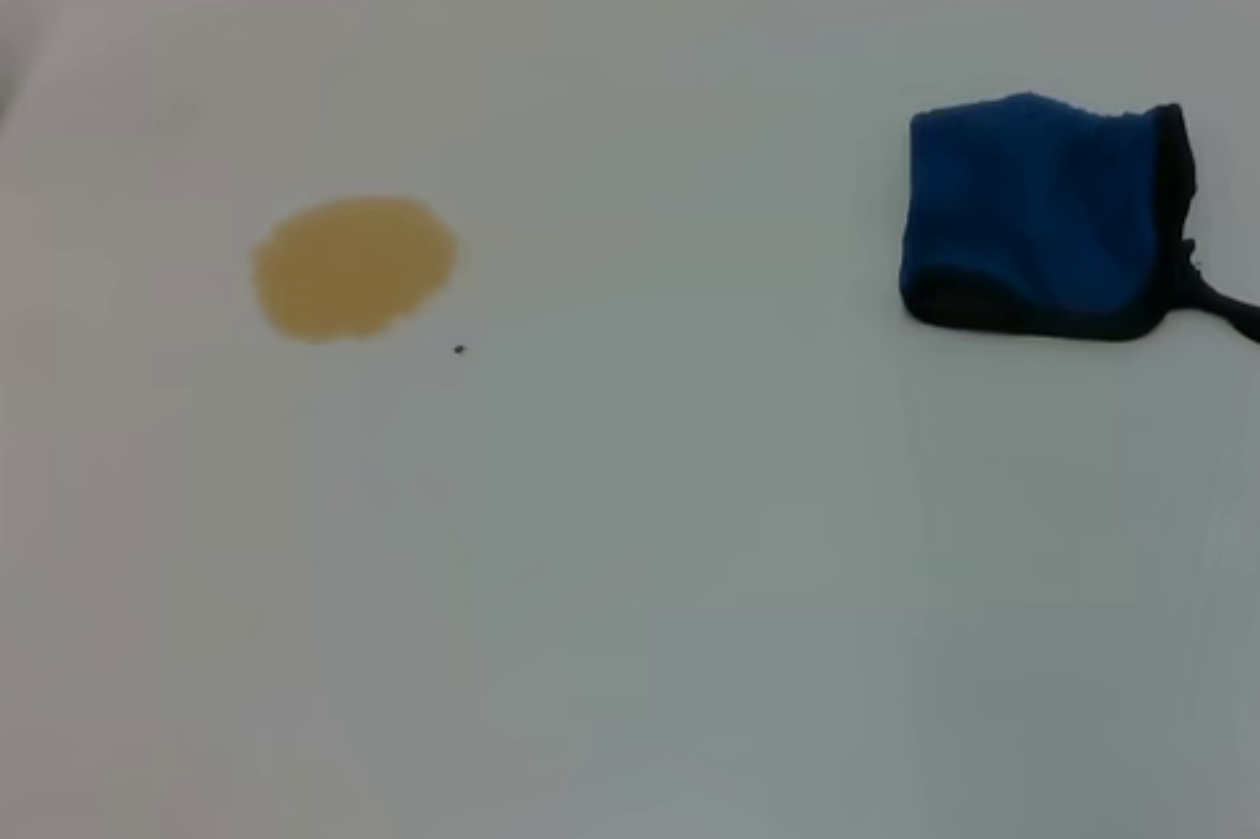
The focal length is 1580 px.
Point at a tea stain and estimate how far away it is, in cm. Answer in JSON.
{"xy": [357, 268], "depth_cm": 61.9}
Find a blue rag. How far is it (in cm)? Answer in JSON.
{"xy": [1045, 214], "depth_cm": 61.3}
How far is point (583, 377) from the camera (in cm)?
59.2
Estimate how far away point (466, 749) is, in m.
0.517
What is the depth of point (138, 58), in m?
0.679
